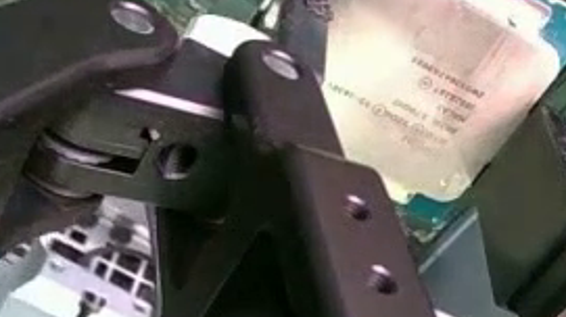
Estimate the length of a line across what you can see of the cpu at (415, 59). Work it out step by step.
True size ≈ 4.2 cm
Endpoints: (333, 11), (521, 122)
Size in the image = √((521 − 333)² + (122 − 11)²) = 218 px
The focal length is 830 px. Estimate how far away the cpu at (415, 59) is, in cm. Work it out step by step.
Distance = focal length × true size ÷ size in the image = 830 × 4.2 ÷ 218 = 16.0 cm
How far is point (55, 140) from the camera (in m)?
0.102
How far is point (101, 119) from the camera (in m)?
0.102
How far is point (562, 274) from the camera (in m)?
0.129
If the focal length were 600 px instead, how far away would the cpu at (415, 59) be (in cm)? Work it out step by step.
Distance = focal length × true size ÷ size in the image = 600 × 4.2 ÷ 218 = 11.6 cm
